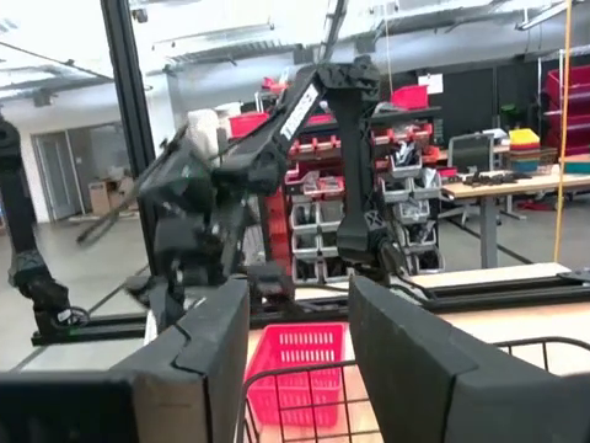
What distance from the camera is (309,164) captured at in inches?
94.55

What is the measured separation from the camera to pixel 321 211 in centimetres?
229.8

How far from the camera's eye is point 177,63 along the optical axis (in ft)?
15.913

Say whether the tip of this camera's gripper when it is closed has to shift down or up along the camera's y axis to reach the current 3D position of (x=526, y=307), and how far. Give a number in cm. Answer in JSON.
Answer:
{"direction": "down", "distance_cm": 11.8}

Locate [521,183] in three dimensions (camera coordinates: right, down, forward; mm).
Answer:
(1178, -196, 2180)

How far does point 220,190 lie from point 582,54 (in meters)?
5.838

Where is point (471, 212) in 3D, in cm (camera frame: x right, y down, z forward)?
(177.5, -9.3, 419.3)

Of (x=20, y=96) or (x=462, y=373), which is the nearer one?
(x=462, y=373)

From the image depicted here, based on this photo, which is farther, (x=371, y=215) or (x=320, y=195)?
(x=320, y=195)

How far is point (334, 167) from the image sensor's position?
2.403 meters

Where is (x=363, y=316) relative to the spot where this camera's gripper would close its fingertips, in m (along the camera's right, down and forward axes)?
(0.015, 0.003, -0.016)

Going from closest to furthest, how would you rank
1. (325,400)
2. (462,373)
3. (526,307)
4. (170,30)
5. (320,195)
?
(462,373), (325,400), (526,307), (320,195), (170,30)

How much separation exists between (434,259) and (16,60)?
503.9 cm

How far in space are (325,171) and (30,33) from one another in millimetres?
3731

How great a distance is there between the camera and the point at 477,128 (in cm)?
480.3

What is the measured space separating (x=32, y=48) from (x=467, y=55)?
4969 millimetres

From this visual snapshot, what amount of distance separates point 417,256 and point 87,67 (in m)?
4.570

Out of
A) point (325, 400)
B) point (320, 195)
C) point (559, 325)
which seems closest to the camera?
point (325, 400)

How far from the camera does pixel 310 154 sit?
7.665 feet

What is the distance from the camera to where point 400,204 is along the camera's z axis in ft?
7.325

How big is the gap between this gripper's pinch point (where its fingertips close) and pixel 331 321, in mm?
587

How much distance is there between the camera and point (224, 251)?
16.76 inches

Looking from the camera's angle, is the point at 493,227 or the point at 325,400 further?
the point at 493,227

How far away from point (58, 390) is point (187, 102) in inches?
210.27

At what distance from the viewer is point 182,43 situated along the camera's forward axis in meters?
4.684

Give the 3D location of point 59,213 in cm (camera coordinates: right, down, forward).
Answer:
(-312.0, -10.7, 498.9)

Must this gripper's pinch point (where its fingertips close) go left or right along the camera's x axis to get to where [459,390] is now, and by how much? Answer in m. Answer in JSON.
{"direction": "right", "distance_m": 0.023}
